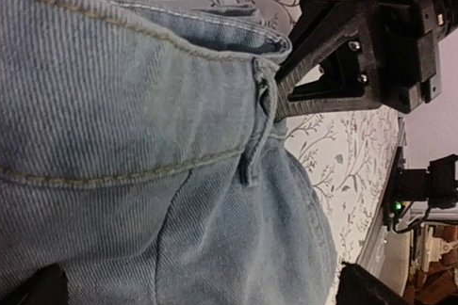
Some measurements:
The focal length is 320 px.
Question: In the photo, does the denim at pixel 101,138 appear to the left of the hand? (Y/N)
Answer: Y.

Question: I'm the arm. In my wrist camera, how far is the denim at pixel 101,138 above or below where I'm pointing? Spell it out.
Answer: Up by five centimetres.

